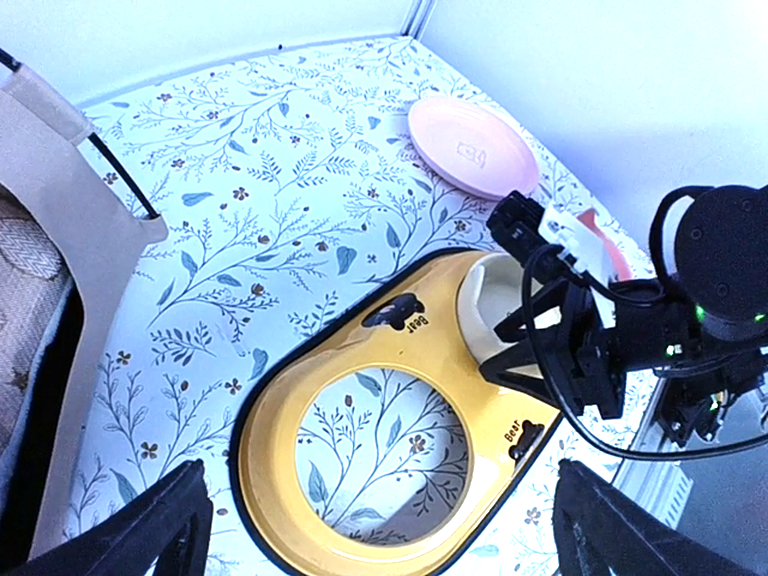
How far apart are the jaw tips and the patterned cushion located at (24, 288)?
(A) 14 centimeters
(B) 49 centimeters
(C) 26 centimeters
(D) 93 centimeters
C
